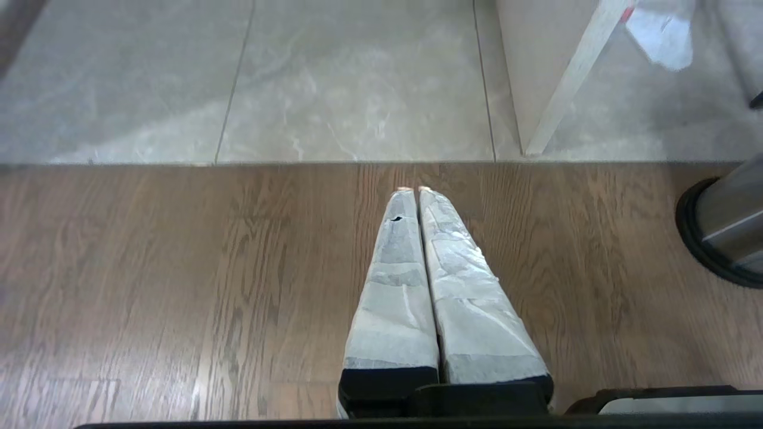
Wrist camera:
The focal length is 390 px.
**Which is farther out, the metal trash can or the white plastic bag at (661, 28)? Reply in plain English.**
Measured from the camera, the farther of the metal trash can and the white plastic bag at (661, 28) is the white plastic bag.

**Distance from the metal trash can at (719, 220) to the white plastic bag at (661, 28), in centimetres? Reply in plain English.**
A string stretched from the white plastic bag at (661, 28) to the metal trash can at (719, 220) would measure 60.2 centimetres.

